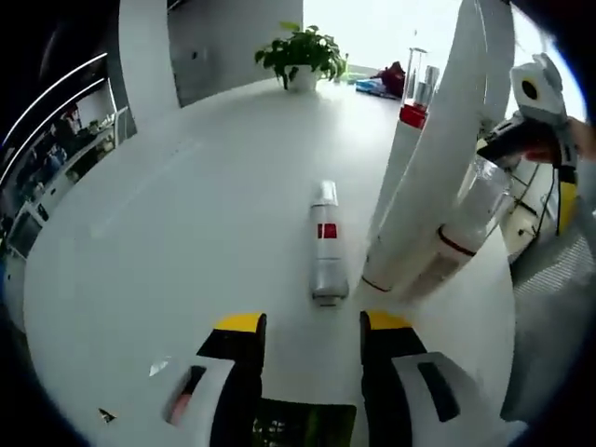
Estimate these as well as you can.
Which object, the point at (331, 57) or the point at (431, 313), has more distance to the camera?
point at (331, 57)

Measure the straight-line distance from the point at (286, 312) to the point at (331, 57). Use inches.
33.6

Could you check if the point at (277, 334) is closer to the camera than 11 inches? Write 1 for yes and 0 for no.
1

Judging from the image, how far is the point at (396, 155) from the point at (277, 334), in inches?
5.8

Say how far the point at (431, 313) is from the point at (448, 295). Use inches.
1.1

quick q: the point at (286, 312) farther from cam than the point at (396, 155)? Write 1 for yes and 0 for no.
1

What is the distance between the camera and the point at (448, 295), in inches?
5.4

